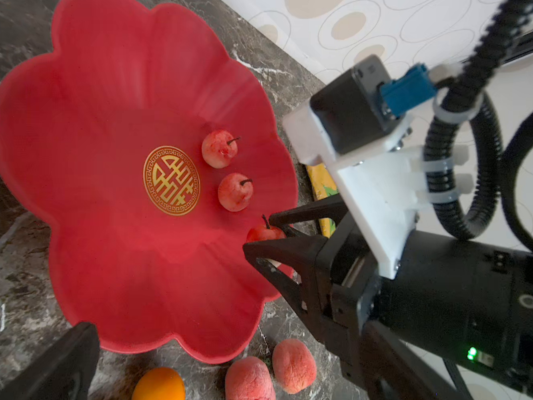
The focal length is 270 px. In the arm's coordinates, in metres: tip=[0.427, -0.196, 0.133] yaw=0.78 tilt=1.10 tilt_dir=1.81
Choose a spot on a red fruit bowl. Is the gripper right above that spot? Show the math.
Red fruit bowl: pixel (104, 113)
Where the gripper would land: (130, 327)
Gap right in the image ≈ -0.023 m
Gap up in the image ≈ 0.135 m
Image right, in the arm's axes = (cos(yaw), sin(yaw)) = (cos(0.78), sin(0.78)) = (0.711, 0.703)
Image up, in the arm's axes = (-sin(yaw), cos(yaw)) = (-0.703, 0.711)
Move = gap right × image right + gap up × image up = -0.023 × (0.711, 0.703) + 0.135 × (-0.703, 0.711) = (-0.111, 0.080) m
New position = tip + move = (0.427, -0.196) + (-0.111, 0.080) = (0.316, -0.116) m
Length of the move = √((-0.111)² + 0.080²) = 0.137 m
Lined up (within 0.02 m)? 0.137 ≥ 0.02, so no
